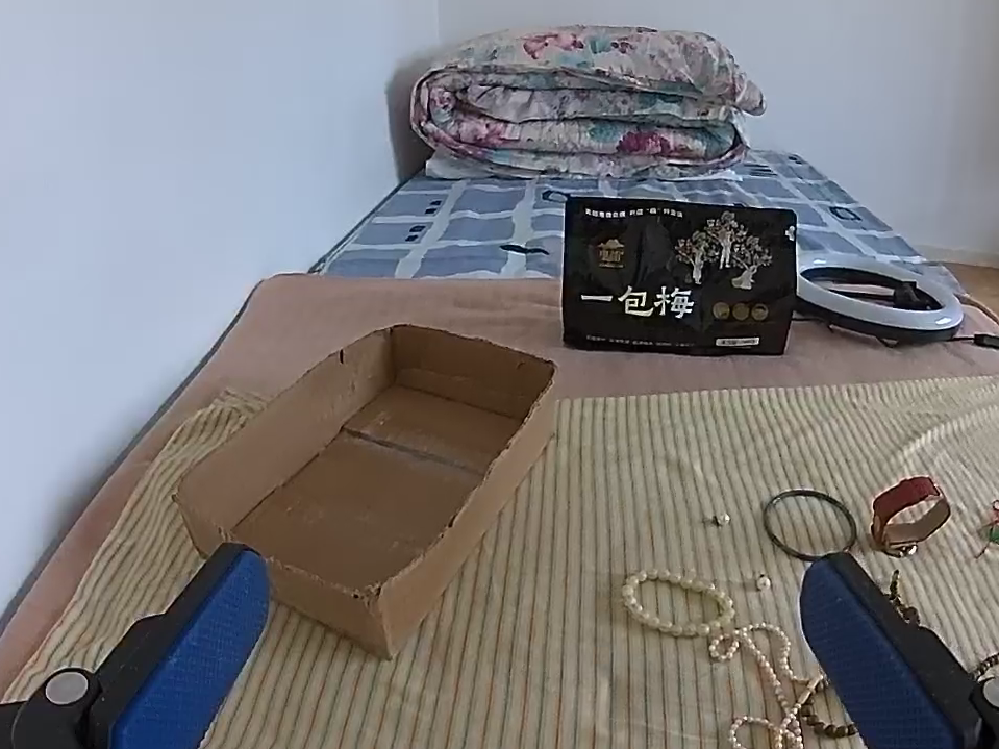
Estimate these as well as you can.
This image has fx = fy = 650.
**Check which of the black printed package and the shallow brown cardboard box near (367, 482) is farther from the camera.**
The black printed package.

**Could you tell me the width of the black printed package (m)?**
0.150 meters.

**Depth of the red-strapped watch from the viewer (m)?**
0.393 meters.

